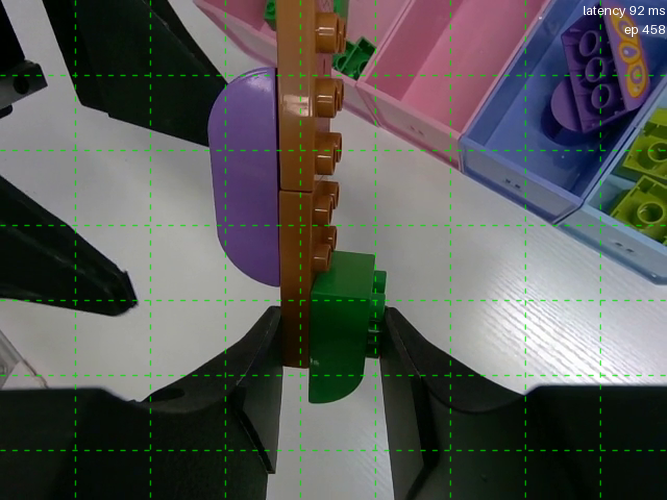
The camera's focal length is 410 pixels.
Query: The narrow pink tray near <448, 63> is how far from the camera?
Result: From where the picture was taken, the narrow pink tray near <448, 63> is about 12.2 inches away.
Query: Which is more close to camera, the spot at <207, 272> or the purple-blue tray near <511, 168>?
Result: From the camera's viewpoint, the closer of the spot at <207, 272> and the purple-blue tray near <511, 168> is the purple-blue tray near <511, 168>.
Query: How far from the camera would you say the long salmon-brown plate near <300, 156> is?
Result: In this image, the depth of the long salmon-brown plate near <300, 156> is roughly 4.3 inches.
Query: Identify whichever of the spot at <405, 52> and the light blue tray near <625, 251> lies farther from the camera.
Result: Of the pair the spot at <405, 52> and the light blue tray near <625, 251>, the one farther out is the spot at <405, 52>.
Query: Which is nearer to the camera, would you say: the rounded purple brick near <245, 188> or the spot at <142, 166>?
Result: Of the rounded purple brick near <245, 188> and the spot at <142, 166>, the camera is closer to the rounded purple brick near <245, 188>.
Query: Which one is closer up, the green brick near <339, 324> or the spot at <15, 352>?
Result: In this photo, of the green brick near <339, 324> and the spot at <15, 352>, the one closer to the camera is the green brick near <339, 324>.
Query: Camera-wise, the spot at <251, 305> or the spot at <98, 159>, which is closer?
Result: Of the spot at <251, 305> and the spot at <98, 159>, the shallower in depth is the spot at <251, 305>.
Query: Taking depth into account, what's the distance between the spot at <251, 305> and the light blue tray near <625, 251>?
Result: The vector from the spot at <251, 305> to the light blue tray near <625, 251> has a length of 10.7 inches.
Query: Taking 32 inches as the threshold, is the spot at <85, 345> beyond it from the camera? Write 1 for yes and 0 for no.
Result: 0
